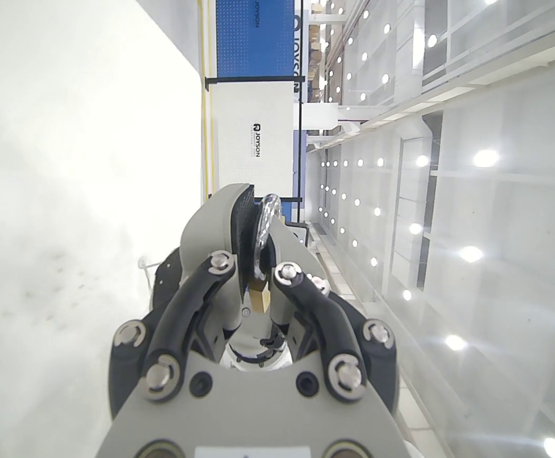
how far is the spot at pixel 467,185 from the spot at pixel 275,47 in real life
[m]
3.615

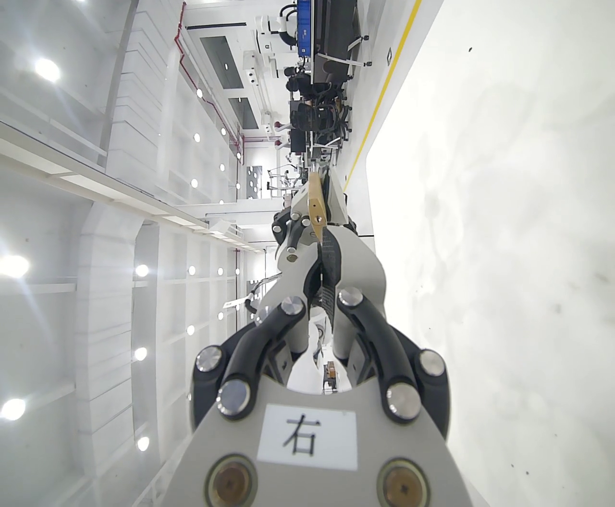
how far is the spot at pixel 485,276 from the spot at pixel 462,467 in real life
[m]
0.283

